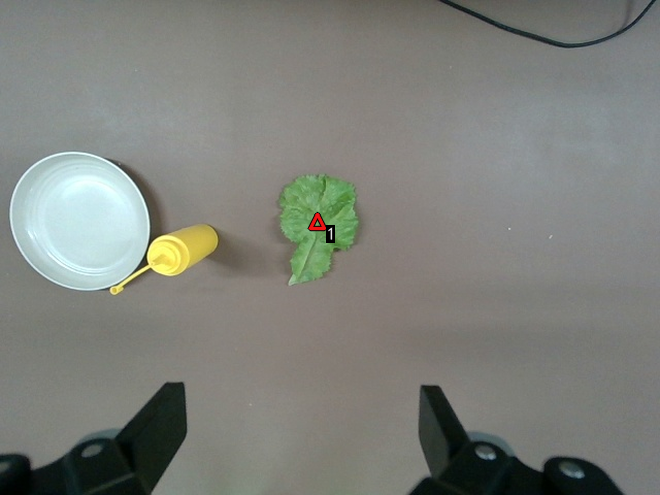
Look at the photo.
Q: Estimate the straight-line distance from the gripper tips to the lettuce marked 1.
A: 0.417m
